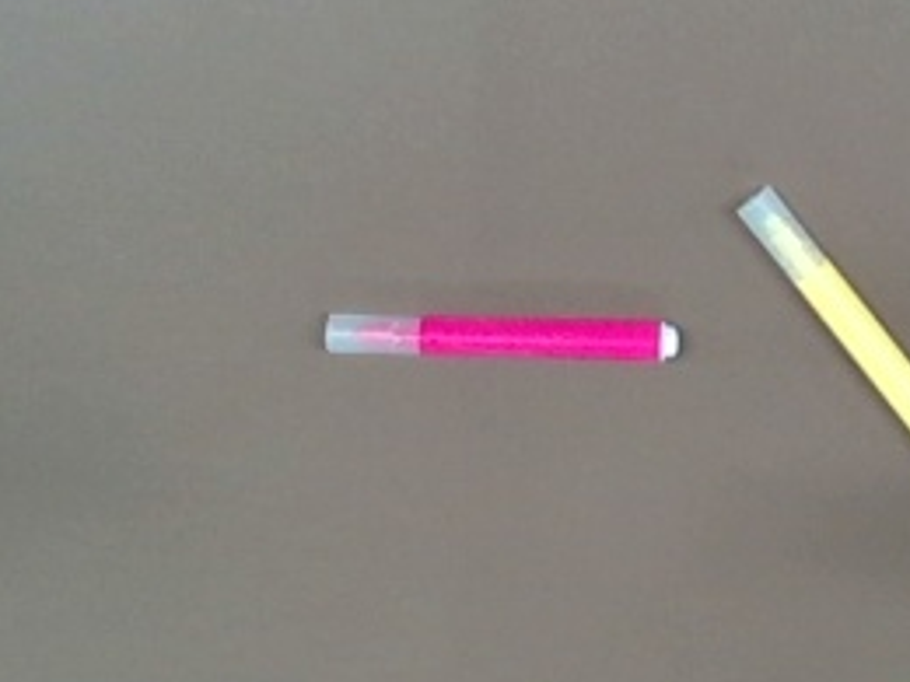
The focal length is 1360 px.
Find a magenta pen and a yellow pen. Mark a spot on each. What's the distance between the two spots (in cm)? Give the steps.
Magenta pen: pixel (355, 337), depth ≈ 52.2 cm
Yellow pen: pixel (806, 267), depth ≈ 50.1 cm
Gap across the image ≈ 17.3 cm
Depth gap = 52.2 - 50.1 = 2.1 cm
Straight-line distance = sqrt(gap across the image^2 + depth gap^2) = sqrt(17.3^2 + 2.1^2) = 17.4 cm
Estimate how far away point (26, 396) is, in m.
0.535
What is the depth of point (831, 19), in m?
0.485
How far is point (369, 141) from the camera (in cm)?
50.3
